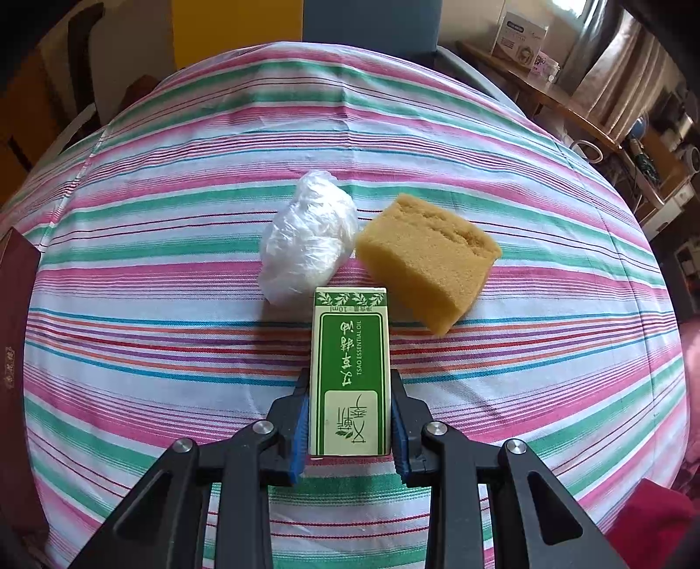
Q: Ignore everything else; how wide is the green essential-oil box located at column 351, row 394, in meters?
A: 0.03 m.
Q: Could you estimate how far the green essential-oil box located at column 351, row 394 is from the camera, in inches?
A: 4 in.
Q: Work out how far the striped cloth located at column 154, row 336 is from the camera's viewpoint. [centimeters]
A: 13 cm.
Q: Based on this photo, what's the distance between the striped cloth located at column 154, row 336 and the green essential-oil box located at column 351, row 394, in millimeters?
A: 120 mm.
